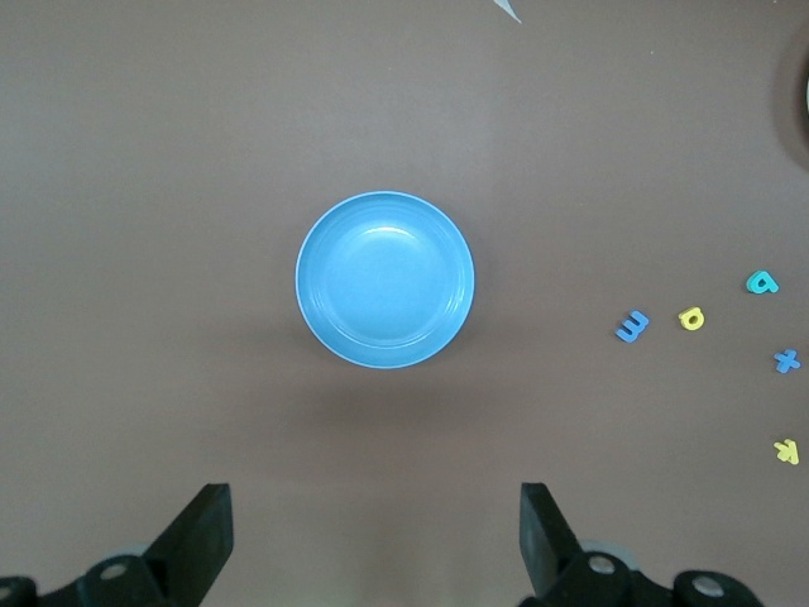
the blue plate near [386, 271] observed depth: 55.8 cm
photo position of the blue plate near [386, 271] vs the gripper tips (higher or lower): higher
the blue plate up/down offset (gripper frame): up: 7.0 cm
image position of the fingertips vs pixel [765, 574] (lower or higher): higher
